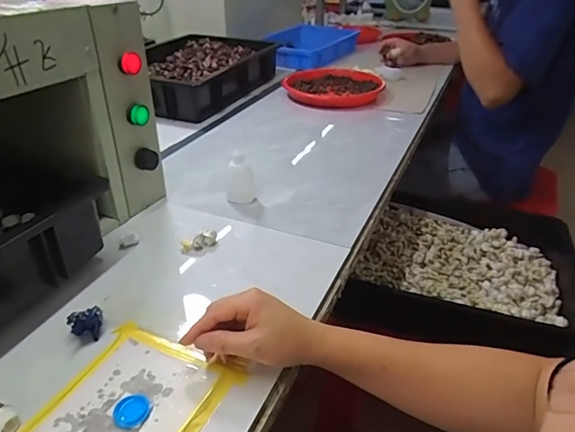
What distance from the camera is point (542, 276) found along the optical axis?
85.0cm

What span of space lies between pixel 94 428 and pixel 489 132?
1129 millimetres

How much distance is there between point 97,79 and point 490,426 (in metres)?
0.555

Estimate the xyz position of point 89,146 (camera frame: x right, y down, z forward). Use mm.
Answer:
(-259, -91, 584)

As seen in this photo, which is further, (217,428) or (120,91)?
(120,91)

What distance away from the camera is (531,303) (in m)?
0.786

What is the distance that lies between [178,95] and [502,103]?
0.749 m

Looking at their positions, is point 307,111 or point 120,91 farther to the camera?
point 307,111

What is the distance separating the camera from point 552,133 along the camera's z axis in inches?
49.22

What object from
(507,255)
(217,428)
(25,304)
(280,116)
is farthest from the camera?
(280,116)

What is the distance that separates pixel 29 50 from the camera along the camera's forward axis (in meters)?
0.457

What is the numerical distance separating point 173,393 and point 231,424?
62mm

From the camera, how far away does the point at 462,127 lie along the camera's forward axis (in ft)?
4.251

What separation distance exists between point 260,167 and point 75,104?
1.056 feet

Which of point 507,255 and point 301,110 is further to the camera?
point 301,110

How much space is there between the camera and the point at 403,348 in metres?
0.410

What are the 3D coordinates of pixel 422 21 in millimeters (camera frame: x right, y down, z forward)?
(614, -883, 2022)

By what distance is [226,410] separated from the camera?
38.6 cm

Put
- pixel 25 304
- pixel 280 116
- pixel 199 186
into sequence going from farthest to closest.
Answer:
1. pixel 280 116
2. pixel 199 186
3. pixel 25 304

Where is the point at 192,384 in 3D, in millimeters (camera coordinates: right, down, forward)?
(-87, 153, 405)

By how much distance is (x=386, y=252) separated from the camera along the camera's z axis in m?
0.857

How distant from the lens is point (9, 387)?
390 mm

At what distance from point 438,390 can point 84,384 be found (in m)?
0.316
